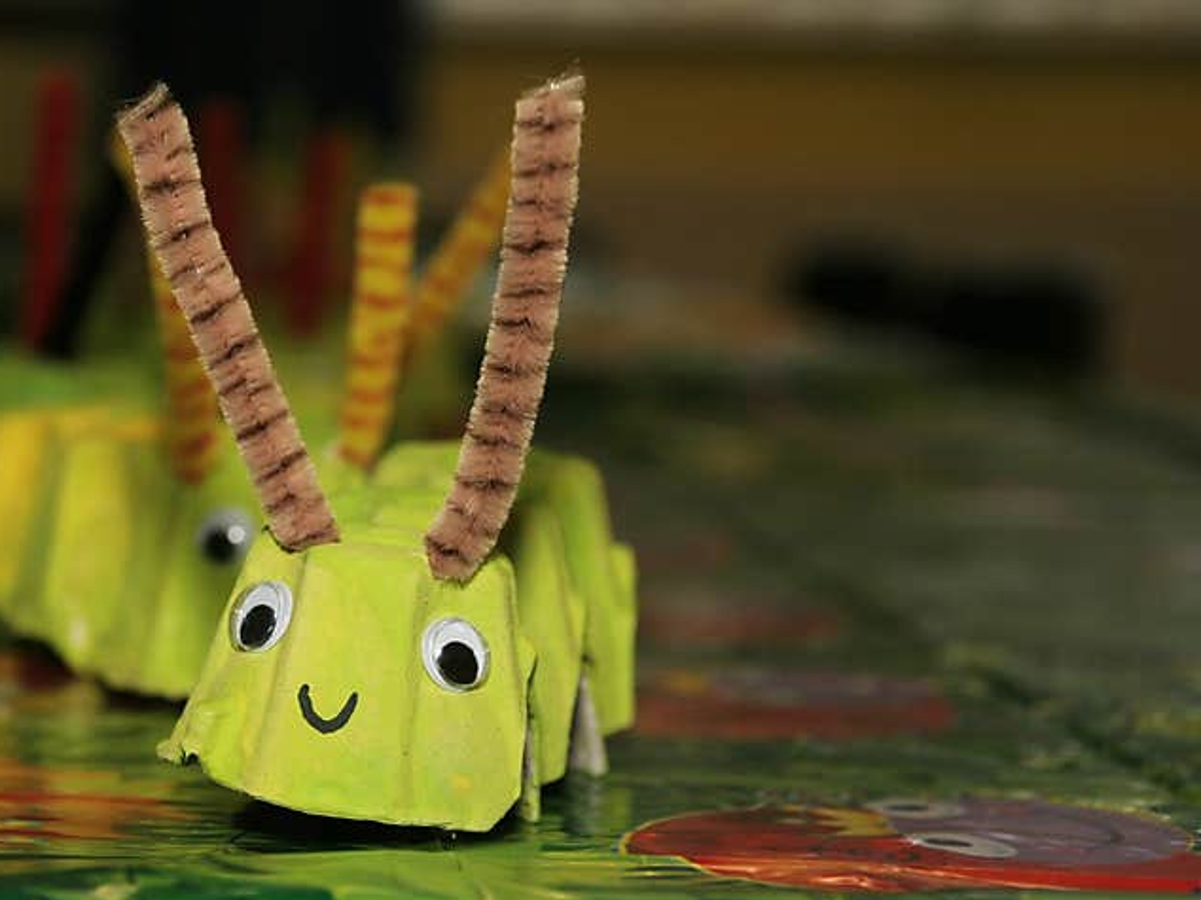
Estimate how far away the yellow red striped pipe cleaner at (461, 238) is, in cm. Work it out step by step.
Edges: (509, 174), (409, 334)
Physical size ≈ 3.2 cm
Apparent size = √((509 − 409)² + (334 − 174)²) = 189 px
Focal length ≈ 4660 px
Depth = focal length × physical size / apparent size = 4660 × 3.2 / 189 = 78.9 cm
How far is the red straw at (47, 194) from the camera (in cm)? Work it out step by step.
Edges: (59, 73), (38, 348)
Physical size ≈ 5.7 cm
Apparent size = √((59 − 38)² + (348 − 73)²) = 276 px
Depth = focal length × physical size / apparent size = 4660 × 5.7 / 276 = 96.2 cm
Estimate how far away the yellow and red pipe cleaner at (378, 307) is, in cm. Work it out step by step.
Edges: (391, 181), (366, 467)
Physical size ≈ 4.5 cm
Apparent size = √((391 − 366)² + (467 − 181)²) = 287 px
Depth = focal length × physical size / apparent size = 4660 × 4.5 / 287 = 73.1 cm
